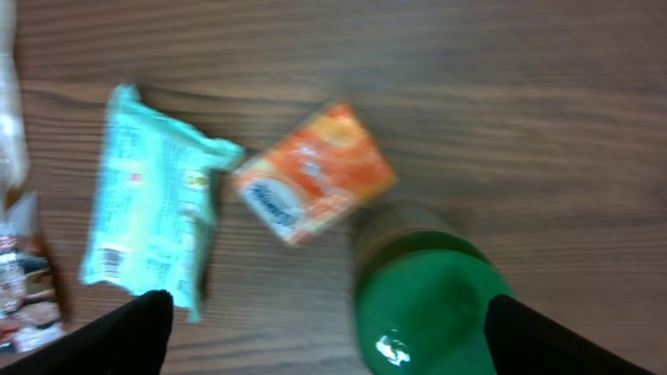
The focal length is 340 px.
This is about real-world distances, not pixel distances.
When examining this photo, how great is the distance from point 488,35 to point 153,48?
0.646ft

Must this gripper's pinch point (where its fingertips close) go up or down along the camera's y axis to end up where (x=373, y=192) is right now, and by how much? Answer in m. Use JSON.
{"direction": "up", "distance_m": 0.032}

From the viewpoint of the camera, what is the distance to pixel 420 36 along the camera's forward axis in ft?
0.635

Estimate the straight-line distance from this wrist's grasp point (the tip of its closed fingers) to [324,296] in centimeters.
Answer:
13.3

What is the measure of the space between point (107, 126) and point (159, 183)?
0.063 meters

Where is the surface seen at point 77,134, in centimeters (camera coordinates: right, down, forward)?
(-16.1, -3.3, 21.3)

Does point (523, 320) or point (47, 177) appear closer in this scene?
point (523, 320)

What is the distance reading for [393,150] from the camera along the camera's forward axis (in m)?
0.205

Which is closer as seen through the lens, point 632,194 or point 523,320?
point 523,320

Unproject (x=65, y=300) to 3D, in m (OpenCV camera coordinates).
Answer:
(-0.184, 0.079, 0.232)

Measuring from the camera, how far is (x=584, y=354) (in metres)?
0.061

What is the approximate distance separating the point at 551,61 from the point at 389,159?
0.108 m

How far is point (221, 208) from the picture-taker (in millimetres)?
215

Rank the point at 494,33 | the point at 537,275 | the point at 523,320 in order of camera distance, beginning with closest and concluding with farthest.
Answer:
the point at 523,320 < the point at 494,33 < the point at 537,275

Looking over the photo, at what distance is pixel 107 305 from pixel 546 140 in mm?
304

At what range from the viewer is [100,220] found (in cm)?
19.8

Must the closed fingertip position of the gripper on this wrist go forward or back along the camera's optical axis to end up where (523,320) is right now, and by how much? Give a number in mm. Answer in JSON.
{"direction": "back", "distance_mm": 18}

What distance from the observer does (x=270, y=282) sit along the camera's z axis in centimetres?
22.2

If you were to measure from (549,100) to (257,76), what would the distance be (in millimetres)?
172

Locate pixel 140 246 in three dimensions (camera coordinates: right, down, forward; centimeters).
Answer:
(-11.2, 3.5, 19.8)

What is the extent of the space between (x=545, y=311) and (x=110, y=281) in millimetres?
276

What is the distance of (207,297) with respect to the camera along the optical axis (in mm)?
226

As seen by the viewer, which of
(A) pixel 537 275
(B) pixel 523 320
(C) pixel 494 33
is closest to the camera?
(B) pixel 523 320

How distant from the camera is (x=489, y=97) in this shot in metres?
0.197

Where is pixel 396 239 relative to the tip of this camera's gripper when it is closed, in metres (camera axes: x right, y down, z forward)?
(0.028, -0.013, 0.045)

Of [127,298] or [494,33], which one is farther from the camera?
[127,298]

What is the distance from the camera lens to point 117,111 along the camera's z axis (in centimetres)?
18.8
